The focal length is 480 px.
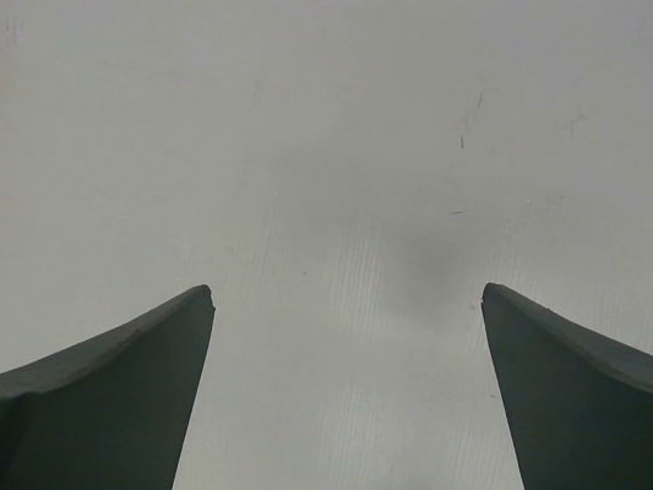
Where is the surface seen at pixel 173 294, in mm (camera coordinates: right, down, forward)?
(-161, 52, 514)

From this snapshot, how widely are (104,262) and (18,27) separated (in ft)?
1.001

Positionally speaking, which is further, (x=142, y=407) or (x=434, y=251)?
(x=434, y=251)

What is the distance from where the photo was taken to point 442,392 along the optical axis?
17.51 inches

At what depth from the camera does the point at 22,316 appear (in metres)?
0.554

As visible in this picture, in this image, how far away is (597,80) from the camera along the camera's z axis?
0.428 meters

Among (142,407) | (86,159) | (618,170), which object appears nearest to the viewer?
(142,407)

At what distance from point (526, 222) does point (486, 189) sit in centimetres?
4.8

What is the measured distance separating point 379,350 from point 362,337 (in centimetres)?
2.1

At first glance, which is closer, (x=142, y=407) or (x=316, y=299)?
(x=142, y=407)

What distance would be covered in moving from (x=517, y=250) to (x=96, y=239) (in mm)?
444

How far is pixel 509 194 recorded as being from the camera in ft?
1.447

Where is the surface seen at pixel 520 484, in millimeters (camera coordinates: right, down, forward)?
(176, 218, 424)

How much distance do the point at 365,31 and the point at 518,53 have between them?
0.152 metres

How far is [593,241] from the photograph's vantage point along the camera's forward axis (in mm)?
422

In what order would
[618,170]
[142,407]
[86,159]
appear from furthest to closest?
[86,159] > [618,170] > [142,407]

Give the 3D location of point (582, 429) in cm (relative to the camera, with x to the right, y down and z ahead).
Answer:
(4.8, 3.4, 8.6)

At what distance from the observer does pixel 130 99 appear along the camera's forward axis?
53.8cm

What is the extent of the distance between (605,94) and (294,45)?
0.308 metres

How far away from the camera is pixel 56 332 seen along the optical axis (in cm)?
54.3

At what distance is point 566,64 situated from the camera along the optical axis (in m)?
0.435

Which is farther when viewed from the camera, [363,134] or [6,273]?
[6,273]

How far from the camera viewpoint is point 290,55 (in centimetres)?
49.8
